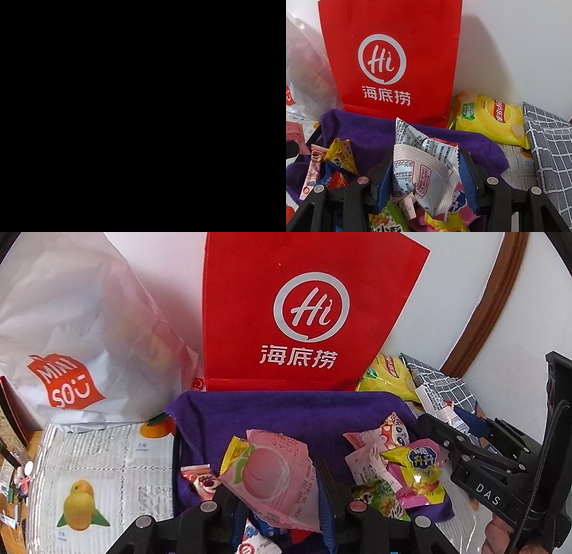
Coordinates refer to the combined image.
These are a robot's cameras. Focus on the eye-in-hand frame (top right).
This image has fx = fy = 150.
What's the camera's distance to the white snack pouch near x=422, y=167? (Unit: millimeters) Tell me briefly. Approximately 93 millimetres.
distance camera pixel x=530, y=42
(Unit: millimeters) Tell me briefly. 257 millimetres or so.
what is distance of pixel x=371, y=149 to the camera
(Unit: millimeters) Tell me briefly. 272 millimetres.
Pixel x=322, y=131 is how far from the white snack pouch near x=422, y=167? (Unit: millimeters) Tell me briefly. Around 276 millimetres, point to point.
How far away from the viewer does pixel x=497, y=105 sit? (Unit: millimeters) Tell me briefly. Maybe 312 millimetres.
